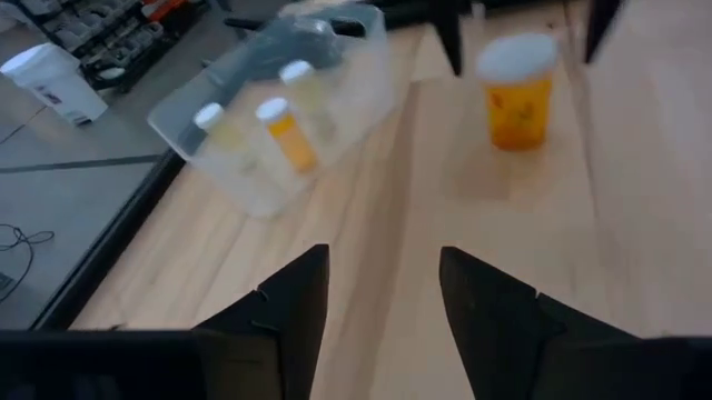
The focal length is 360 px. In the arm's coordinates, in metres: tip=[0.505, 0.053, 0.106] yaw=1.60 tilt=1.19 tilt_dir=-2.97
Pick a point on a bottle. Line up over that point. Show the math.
Bottle: pixel (517, 91)
Spot straight below the gripper: (448, 386)
Offset right in the picture ≈ 0.078 m
Offset up in the picture ≈ 0.138 m
Picture right, in the arm's axes = (cos(yaw), sin(yaw)) = (cos(1.60), sin(1.60)) = (-0.029, 1.000)
Picture up, in the arm's axes = (-sin(yaw), cos(yaw)) = (-1.000, -0.029)
Move = offset right * picture right + offset up * picture up = 0.078 * (-0.029, 1.000) + 0.138 * (-1.000, -0.029) = (-0.140, 0.074) m
Target = tip + move = (0.505, 0.053) + (-0.140, 0.074) = (0.365, 0.127) m
Distance to move = sqrt((-0.140)^2 + 0.074^2) = 0.158 m
Lined up to begin with (within 0.02 m)? 0.158 >= 0.02, so no
